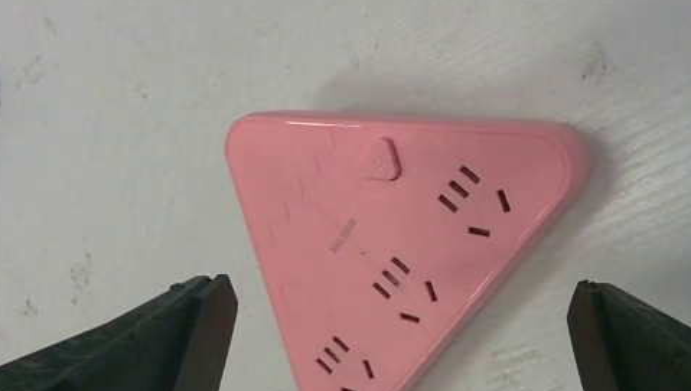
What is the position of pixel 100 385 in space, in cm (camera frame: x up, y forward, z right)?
(-2.7, 9.1, -3.4)

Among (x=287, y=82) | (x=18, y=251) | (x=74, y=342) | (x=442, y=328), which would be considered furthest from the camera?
(x=18, y=251)

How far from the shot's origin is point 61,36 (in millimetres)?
417

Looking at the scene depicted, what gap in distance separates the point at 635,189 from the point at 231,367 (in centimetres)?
21.8

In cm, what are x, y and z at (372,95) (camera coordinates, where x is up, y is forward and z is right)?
(4.3, 27.1, 1.3)

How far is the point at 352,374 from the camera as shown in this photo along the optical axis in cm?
23.8

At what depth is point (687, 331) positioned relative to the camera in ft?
0.331

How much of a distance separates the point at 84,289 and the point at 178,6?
185 millimetres

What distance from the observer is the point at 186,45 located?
34.5cm

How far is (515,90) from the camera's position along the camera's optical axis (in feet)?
0.760

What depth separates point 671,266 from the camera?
0.649ft

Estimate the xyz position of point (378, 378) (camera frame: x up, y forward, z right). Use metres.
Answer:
(-0.069, 0.233, 0.013)

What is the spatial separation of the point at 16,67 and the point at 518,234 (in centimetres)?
38.9

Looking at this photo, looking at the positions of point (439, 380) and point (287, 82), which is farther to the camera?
point (287, 82)

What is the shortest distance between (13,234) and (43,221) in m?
0.041

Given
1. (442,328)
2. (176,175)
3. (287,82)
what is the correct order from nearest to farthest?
(442,328)
(287,82)
(176,175)

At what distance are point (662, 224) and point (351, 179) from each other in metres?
0.109

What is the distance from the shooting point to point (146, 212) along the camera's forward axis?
1.204ft

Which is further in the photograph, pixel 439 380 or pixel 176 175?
pixel 176 175

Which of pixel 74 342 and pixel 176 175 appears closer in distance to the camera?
pixel 74 342

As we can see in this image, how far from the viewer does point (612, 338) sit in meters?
0.114

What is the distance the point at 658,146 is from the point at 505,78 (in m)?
0.062

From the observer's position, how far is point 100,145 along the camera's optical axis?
15.48 inches
